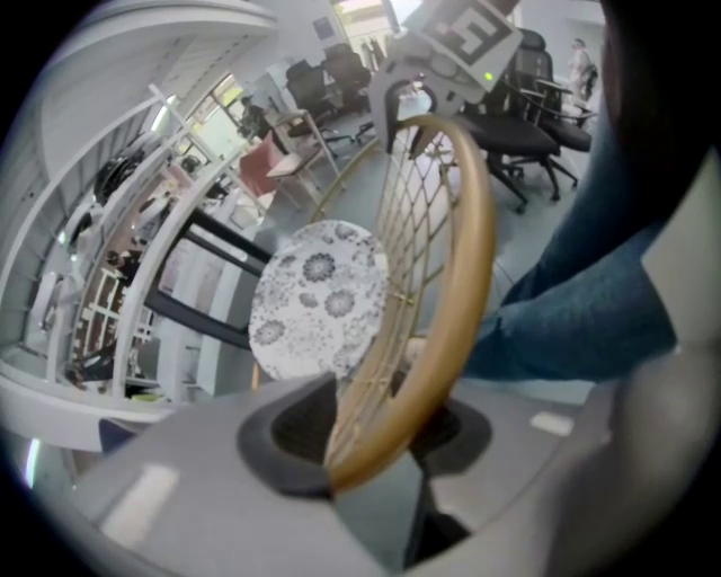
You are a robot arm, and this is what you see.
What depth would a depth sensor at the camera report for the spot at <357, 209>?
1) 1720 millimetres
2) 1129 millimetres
2)
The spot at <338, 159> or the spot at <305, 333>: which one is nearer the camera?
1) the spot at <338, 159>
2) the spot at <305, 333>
2)
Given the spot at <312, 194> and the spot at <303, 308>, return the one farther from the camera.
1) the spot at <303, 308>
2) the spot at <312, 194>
2)
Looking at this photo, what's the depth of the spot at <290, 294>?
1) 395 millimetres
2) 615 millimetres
1)
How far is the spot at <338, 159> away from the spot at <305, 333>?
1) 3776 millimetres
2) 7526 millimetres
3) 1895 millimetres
3)
